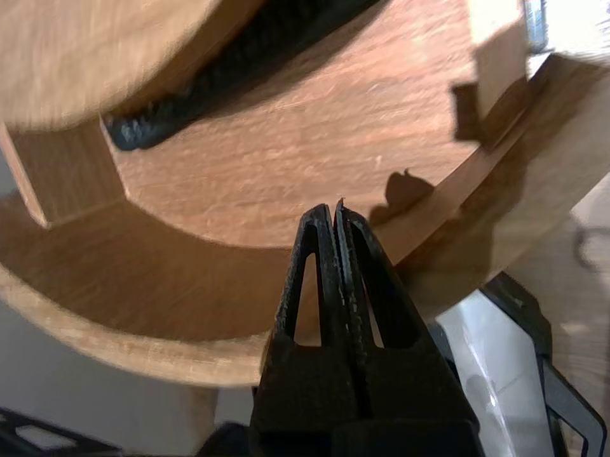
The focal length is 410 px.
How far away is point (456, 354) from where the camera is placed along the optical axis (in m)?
0.515

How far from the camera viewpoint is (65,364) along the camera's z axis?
0.933 meters

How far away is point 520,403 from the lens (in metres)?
0.525

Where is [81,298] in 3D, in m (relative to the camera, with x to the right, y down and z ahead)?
(-0.112, 0.035, 0.199)

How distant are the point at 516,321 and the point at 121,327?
46.5 centimetres

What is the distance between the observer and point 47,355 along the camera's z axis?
89.5 cm

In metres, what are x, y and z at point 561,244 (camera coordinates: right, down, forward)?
(0.396, 0.025, 0.647)

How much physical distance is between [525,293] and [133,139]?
63.1 cm

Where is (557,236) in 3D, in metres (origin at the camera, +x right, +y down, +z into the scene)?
(0.393, 0.012, 0.651)

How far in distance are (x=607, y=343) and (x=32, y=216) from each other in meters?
0.807

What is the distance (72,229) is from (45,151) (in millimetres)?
48

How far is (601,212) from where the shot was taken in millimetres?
611

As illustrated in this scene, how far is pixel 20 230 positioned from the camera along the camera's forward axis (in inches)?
8.93

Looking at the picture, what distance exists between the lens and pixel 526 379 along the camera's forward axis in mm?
514

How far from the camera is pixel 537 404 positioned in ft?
1.723

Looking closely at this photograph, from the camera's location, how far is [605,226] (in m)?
0.614
